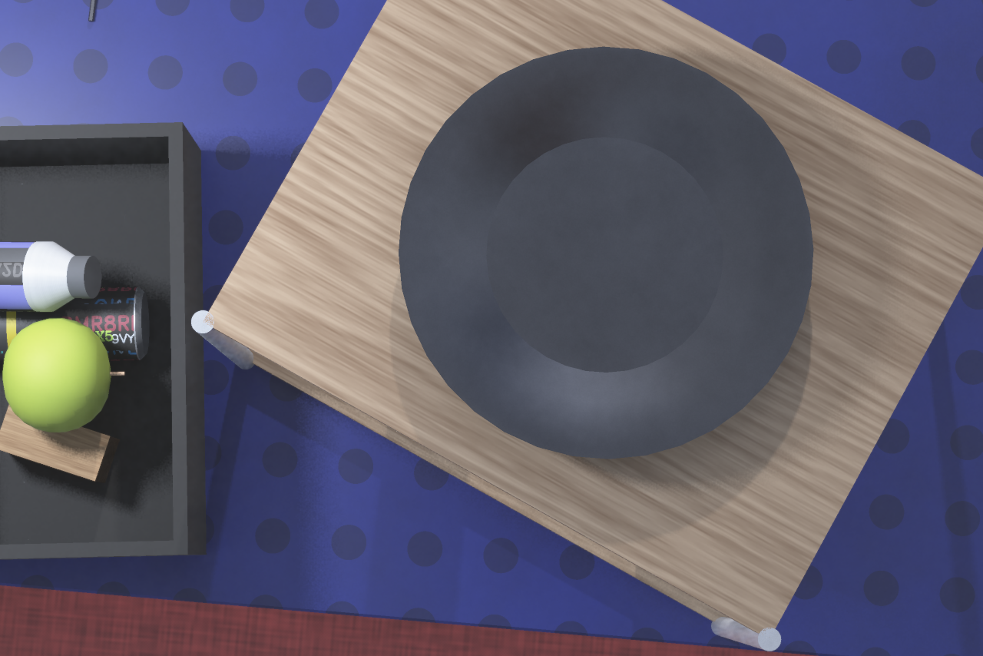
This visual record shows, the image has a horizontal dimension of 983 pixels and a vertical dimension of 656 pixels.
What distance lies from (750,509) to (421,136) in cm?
30.9

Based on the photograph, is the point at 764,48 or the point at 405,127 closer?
the point at 405,127

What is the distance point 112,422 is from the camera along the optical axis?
6.009 feet

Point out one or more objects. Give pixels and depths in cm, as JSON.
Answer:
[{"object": "bottle", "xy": [44, 276], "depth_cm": 173.4}]

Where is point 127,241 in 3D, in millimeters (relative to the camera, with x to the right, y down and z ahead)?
(-270, -64, 1844)

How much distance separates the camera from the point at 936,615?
1.83 metres

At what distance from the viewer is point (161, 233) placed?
6.052 ft

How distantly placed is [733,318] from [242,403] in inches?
17.78

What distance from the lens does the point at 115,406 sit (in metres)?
1.83

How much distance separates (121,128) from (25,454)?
0.25 metres

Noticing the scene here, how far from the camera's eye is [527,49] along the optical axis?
61.47 inches

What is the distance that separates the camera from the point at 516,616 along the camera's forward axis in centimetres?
182.4

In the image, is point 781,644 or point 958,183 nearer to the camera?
point 958,183

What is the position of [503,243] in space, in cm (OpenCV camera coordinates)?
(0.7, -5.2, 154.6)

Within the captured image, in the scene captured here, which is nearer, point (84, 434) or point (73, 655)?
point (84, 434)

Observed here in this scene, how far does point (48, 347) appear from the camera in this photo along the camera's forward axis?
172.1cm

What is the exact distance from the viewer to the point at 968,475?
1.84 metres

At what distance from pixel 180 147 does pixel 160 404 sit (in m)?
0.21
